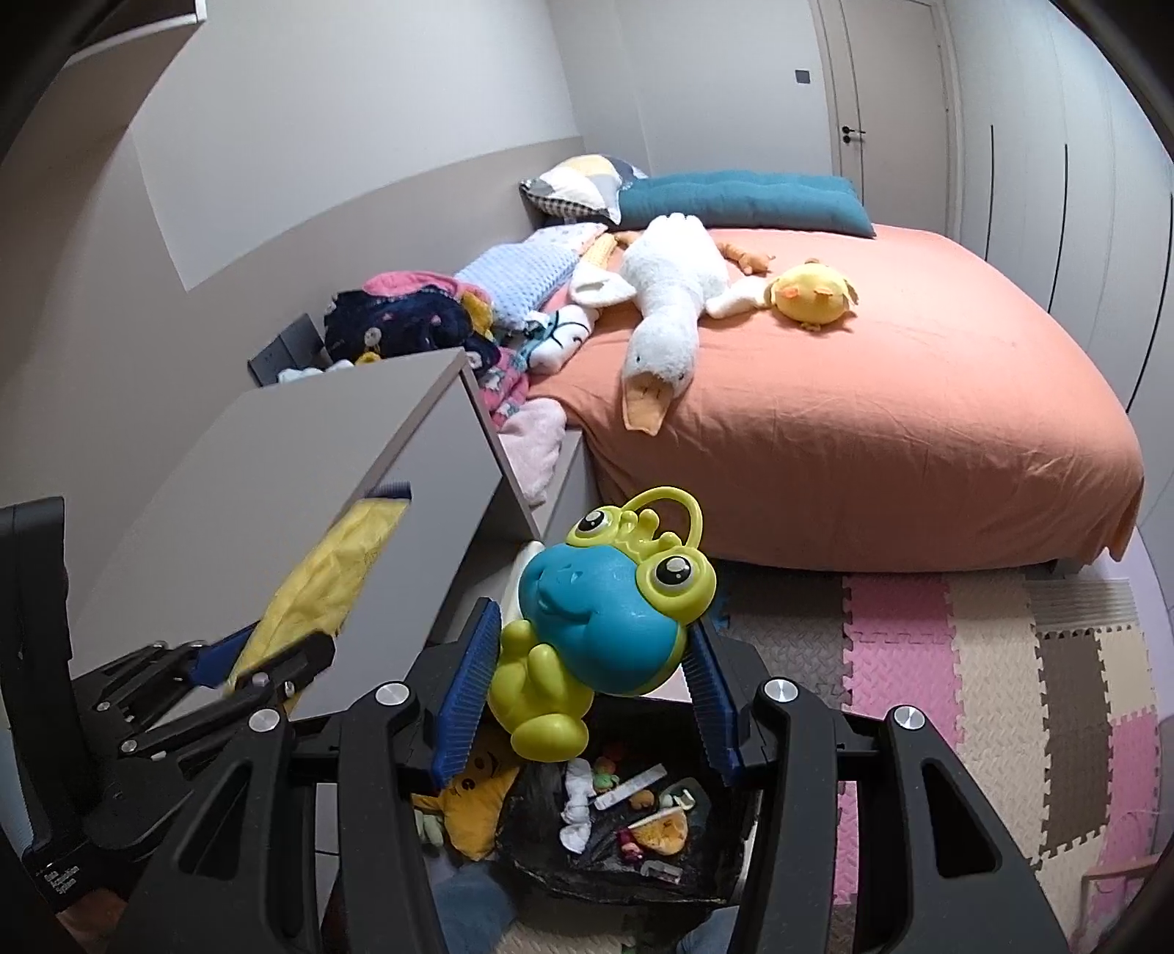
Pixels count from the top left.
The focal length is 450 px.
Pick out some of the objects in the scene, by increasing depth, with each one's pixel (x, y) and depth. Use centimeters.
- dark blue clothing: [427, 318], 64.8 cm
- black storage bin: [651, 732], 73.1 cm
- yellow chick plush toy: [813, 294], 84.6 cm
- white duck plush toy: [671, 271], 92.6 cm
- blue pillow: [518, 278], 95.8 cm
- teal long pillow: [723, 198], 146.4 cm
- checkered pillow: [588, 187], 153.4 cm

